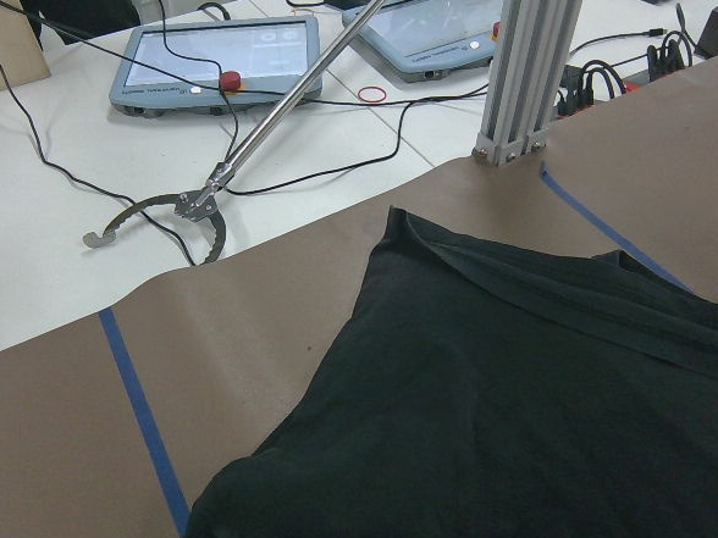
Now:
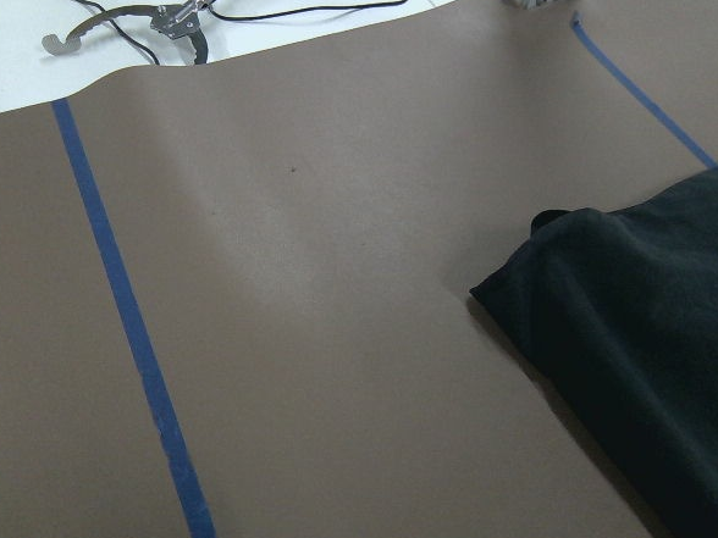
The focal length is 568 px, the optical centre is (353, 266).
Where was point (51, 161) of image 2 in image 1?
[103, 369]
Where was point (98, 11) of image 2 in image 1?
[129, 204]
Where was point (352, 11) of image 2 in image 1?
[347, 171]
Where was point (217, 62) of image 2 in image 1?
[238, 256]
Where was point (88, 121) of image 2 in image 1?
[131, 327]
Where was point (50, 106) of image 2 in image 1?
[98, 317]
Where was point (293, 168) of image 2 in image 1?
[310, 348]
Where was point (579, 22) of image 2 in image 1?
[547, 171]
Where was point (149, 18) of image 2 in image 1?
[173, 205]
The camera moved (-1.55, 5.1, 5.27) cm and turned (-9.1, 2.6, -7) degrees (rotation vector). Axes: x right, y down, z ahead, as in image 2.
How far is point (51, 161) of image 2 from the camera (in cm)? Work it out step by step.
Same point in image 1: (103, 369)
Lens distortion: small
Corrected for the turn = (103, 369) rotated by (9.1, -2.6, 7) degrees = (69, 246)
Parallax in y = 246 - 161 = 85 px
Pixels from centre = 246 - 266 = -20 px
Depth = (focal length * move down - pixels from centre * move ahead) / parallax = (568 * 5.1 - (-20) * 5.27) / 85 = (2896.8 - (-105.4)) / 85 = 3002.2 / 85 = 35.3 cm
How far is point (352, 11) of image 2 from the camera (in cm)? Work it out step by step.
Same point in image 1: (347, 171)
Lens distortion: small
Corrected for the turn = (347, 171) rotated by (9.1, -2.6, 7) degrees = (338, 73)
Parallax in y = 73 - 11 = 62 px
Pixels from centre = 73 - 266 = -193 px
Depth = (focal length * move down - pixels from centre * move ahead) / parallax = (568 * 5.1 - (-193) * 5.27) / 62 = (2896.8 - (-1017.11)) / 62 = 3913.91 / 62 = 63.1 cm
